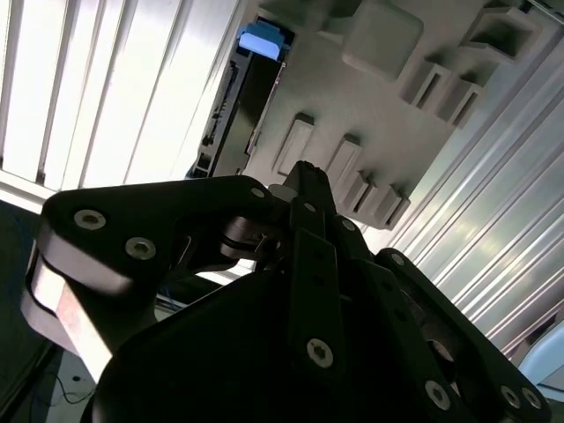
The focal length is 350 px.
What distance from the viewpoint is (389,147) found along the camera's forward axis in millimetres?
320

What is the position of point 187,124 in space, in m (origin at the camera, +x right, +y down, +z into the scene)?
(-0.086, -0.078, 0.318)

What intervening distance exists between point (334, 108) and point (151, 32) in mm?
164

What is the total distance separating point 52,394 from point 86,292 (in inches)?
80.65

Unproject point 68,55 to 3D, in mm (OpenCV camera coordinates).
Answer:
(-179, -130, 290)

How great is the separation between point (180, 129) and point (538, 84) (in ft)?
1.049

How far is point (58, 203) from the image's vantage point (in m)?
0.077

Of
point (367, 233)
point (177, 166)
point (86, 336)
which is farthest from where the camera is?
point (367, 233)

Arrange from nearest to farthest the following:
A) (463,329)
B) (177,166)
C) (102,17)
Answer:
(463,329), (102,17), (177,166)

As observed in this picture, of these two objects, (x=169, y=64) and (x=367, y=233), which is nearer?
(x=169, y=64)

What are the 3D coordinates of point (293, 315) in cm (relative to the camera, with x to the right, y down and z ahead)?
(0.2, 2.2, 7.2)

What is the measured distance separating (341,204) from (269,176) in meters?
0.076

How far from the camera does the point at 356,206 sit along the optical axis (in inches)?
13.05

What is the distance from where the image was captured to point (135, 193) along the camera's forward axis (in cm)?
9.1

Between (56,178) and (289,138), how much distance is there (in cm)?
23.8

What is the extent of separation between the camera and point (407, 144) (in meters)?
0.319

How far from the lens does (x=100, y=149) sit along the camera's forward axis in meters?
0.331

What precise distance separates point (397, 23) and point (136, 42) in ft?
0.739

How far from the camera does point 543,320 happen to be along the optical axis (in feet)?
1.404

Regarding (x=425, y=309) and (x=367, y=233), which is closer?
(x=425, y=309)

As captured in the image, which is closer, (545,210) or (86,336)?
(86,336)

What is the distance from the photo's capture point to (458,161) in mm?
333

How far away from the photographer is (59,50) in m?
0.288
